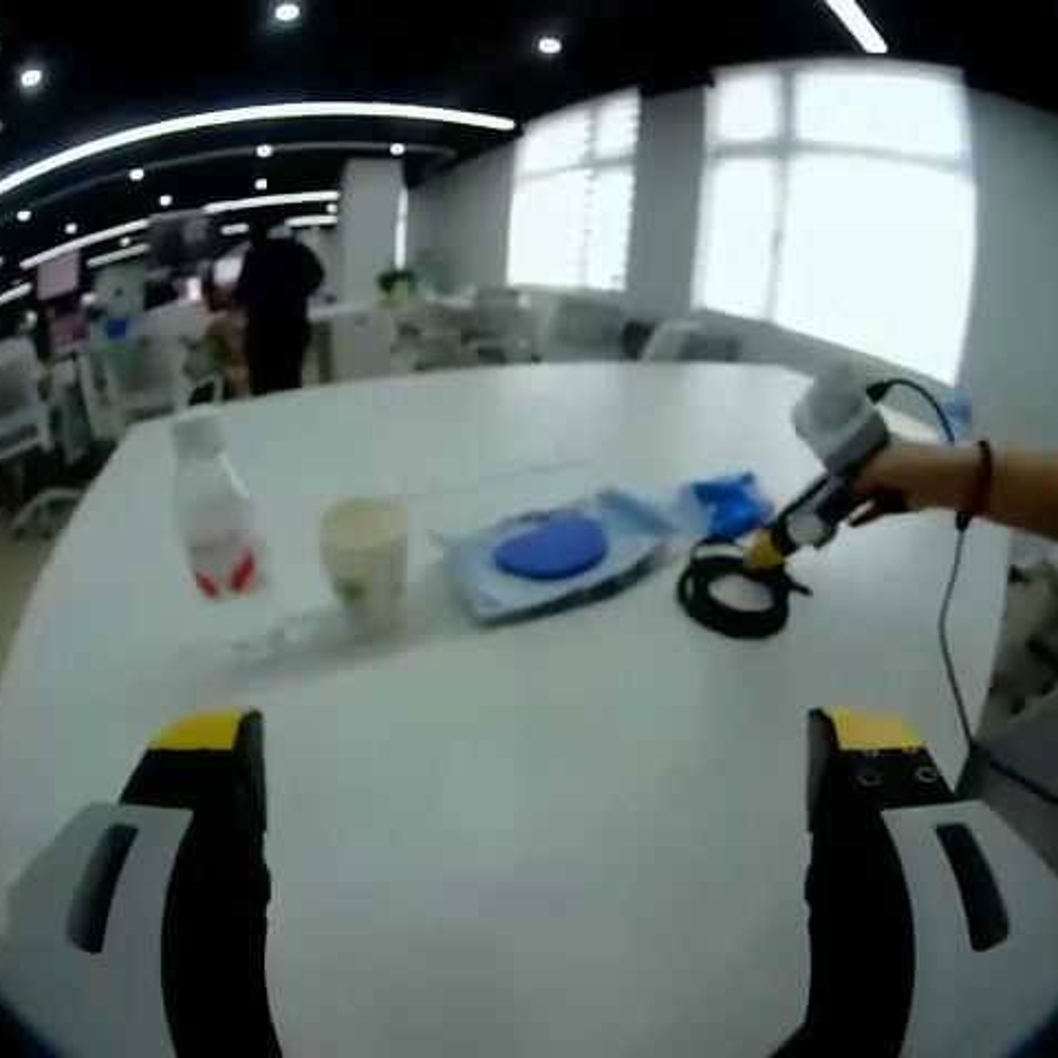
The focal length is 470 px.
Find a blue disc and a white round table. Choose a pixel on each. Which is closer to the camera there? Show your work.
Blue disc: pixel (554, 547), depth ≈ 41.3 cm
White round table: pixel (534, 882), depth ≈ 17.4 cm
Compare the depths: 17.4 < 41.3
Answer: white round table
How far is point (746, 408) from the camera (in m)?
1.017
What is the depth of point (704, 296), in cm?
256.2
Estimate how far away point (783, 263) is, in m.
2.037
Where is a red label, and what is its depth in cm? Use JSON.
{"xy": [239, 576], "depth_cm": 24.4}
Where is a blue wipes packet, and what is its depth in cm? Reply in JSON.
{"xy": [724, 503], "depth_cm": 50.5}
